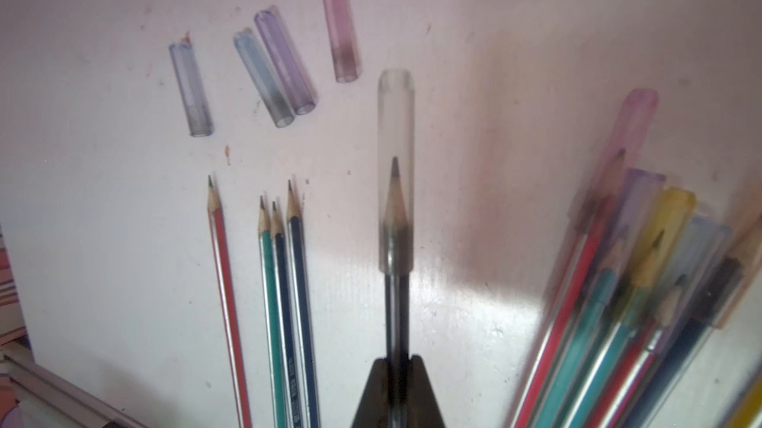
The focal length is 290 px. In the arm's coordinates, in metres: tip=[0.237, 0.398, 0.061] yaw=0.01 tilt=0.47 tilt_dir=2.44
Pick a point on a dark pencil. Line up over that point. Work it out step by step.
Dark pencil: pixel (398, 308)
Where the gripper would land: (440, 305)
Gap right in the image ~ 0.000 m
Gap up in the image ~ 0.024 m
Image right, in the arm's axes = (cos(yaw), sin(yaw)) = (cos(0.01), sin(0.01)) = (1.000, 0.010)
Image up, in the arm's axes = (-sin(yaw), cos(yaw)) = (-0.010, 1.000)
Move = gap right * image right + gap up * image up = 0.000 * (1.000, 0.010) + 0.024 * (-0.010, 1.000) = (0.000, 0.024) m
New position = tip + move = (0.237, 0.398) + (0.000, 0.024) = (0.237, 0.422) m
Distance to move = sqrt(0.000**2 + 0.024**2) = 0.024 m
Lined up before the move (within 0.02 m)? 0.024 >= 0.02, so no
